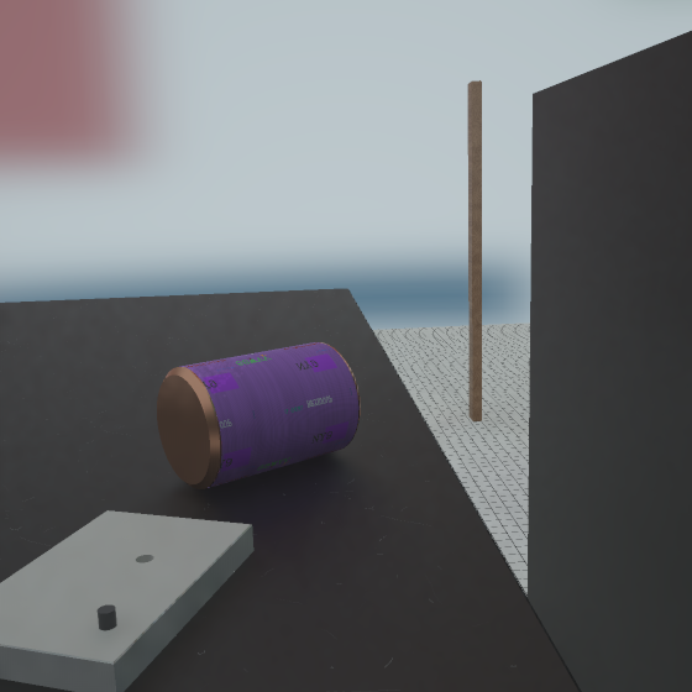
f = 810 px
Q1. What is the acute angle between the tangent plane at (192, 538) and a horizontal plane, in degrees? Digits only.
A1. 0

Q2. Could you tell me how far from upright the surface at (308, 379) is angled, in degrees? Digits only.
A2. 38

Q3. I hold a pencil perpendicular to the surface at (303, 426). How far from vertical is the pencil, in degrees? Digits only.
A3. 84

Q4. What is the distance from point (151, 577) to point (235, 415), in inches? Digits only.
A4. 5.1

